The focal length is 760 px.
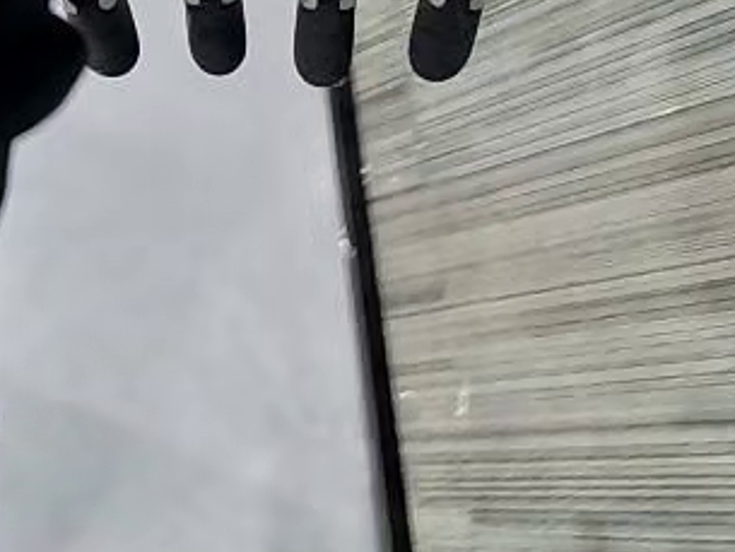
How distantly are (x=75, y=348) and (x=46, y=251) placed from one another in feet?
0.235

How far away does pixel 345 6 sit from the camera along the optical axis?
0.579ft

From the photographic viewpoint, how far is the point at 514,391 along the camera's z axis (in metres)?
0.769

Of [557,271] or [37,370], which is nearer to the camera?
[37,370]

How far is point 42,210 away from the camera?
1.688 ft

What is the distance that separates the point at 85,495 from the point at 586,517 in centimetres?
44.6

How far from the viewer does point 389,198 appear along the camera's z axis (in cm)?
87.4

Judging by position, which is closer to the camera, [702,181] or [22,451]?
[22,451]

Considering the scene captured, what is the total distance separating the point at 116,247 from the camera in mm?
566

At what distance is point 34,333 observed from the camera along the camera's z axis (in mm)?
495

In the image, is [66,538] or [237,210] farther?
[237,210]

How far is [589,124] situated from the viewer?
762 mm

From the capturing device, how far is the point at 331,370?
0.761 m

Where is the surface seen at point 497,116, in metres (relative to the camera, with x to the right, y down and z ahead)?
(0.134, -0.168, 0.816)

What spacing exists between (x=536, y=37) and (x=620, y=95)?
4.47 inches

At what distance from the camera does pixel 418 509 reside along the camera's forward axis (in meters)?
0.807

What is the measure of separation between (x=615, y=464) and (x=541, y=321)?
0.140m

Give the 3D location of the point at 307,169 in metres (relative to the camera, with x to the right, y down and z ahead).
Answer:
(-0.063, -0.111, 0.783)

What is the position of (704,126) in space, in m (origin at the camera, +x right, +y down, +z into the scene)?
(0.290, -0.132, 0.705)

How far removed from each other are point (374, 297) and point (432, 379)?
0.108m

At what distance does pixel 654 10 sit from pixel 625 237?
215mm
